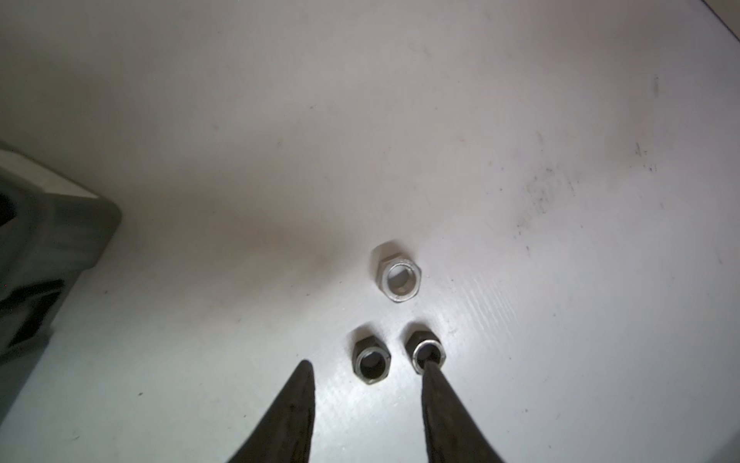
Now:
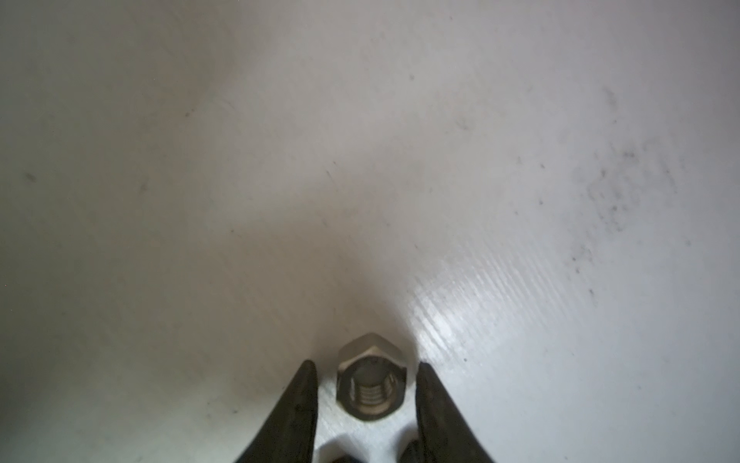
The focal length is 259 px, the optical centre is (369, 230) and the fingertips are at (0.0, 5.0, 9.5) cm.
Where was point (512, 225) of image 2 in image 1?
[484, 200]
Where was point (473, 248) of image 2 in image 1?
[461, 210]
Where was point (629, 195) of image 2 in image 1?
[549, 193]
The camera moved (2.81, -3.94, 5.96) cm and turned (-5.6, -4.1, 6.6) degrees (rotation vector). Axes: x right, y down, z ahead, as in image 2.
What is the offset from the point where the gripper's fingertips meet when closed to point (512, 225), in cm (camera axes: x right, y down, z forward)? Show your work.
Same point in image 1: (484, 200)
Lens distortion: small
With the camera's turn undone = (484, 200) rotated by (5.6, 4.1, -6.6) degrees = (503, 158)
Disparity in y = 158 - 225 = -67 px
Pixels from centre = 158 - 230 = -72 px
Depth = (focal length · move down - pixels from centre · move ahead) / disparity = (259 · (-3.94) - (-72) · 5.96) / (-67) = (-1020.46 - (-429.12)) / (-67) = -591.34 / (-67) = 8.8 cm
Right of the camera = (x - centre x) · depth / focal length = (512 - 369) · 8.8 / 259 = 4.9 cm
Down from the camera = (y - centre y) · depth / focal length = (225 - 230) · 8.8 / 259 = -0.2 cm
From the fingertips = (right, down, depth) - fingertips = (4.9, -0.2, 8.8) - (0.0, 5.0, 9.5) = (4.9, -5.2, -0.7) cm
Between the fingers? no
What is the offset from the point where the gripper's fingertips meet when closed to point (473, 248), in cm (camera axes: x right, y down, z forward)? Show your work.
Same point in image 1: (461, 210)
Lens distortion: small
With the camera's turn undone = (461, 210) rotated by (5.6, 4.1, -6.6) degrees = (479, 171)
Disparity in y = 171 - 248 = -77 px
Pixels from centre = 171 - 230 = -59 px
Depth = (focal length · move down - pixels from centre · move ahead) / disparity = (259 · (-3.94) - (-59) · 5.96) / (-77) = (-1020.46 - (-351.64)) / (-77) = -668.82 / (-77) = 8.7 cm
Right of the camera = (x - centre x) · depth / focal length = (473 - 369) · 8.7 / 259 = 3.5 cm
Down from the camera = (y - centre y) · depth / focal length = (248 - 230) · 8.7 / 259 = 0.6 cm
From the fingertips = (right, down, depth) - fingertips = (3.5, 0.6, 8.7) - (0.0, 5.0, 9.5) = (3.5, -4.4, -0.8) cm
Between the fingers? no
